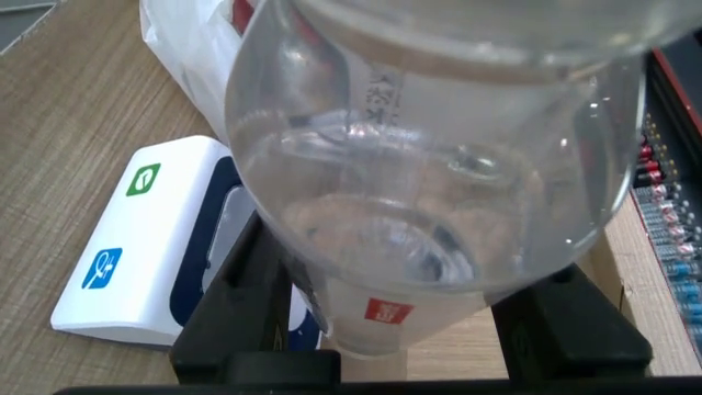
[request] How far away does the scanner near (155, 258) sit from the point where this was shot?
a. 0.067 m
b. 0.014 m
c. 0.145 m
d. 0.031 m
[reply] c
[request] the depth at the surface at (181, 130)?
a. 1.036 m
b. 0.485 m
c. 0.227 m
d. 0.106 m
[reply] c
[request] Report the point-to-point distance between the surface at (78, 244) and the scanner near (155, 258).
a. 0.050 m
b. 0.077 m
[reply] a
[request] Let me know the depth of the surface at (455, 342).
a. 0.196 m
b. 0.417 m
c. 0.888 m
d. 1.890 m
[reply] b
